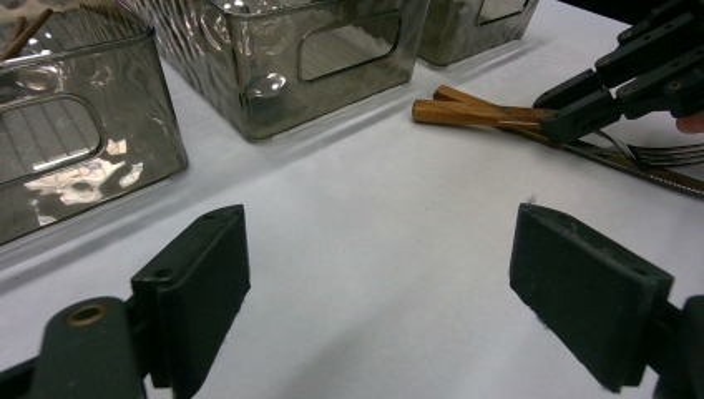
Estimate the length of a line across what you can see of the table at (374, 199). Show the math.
Real span ≈ 33.5 cm
Edge pixels: (130, 199), (694, 199)
Apparent span = 694 − 130 = 564 px
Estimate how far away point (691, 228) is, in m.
0.210
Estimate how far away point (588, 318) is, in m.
0.073
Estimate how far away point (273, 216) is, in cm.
18.7
